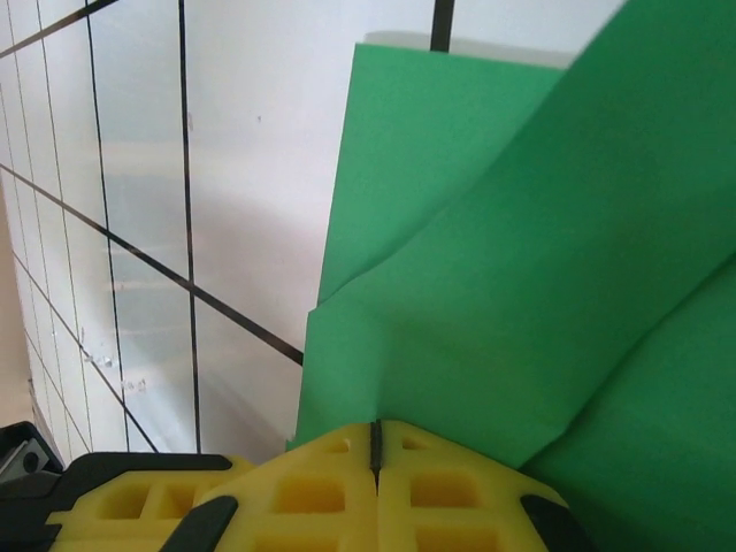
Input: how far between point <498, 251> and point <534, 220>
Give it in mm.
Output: ~7 mm.
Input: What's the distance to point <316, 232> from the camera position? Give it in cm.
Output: ~10.4 cm.
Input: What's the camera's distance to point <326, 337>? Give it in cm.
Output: ~10.1 cm.
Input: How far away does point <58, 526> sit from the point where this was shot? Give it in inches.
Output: ~3.9 in.
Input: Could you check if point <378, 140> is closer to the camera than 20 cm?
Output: Yes.
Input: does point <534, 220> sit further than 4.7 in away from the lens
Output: No.
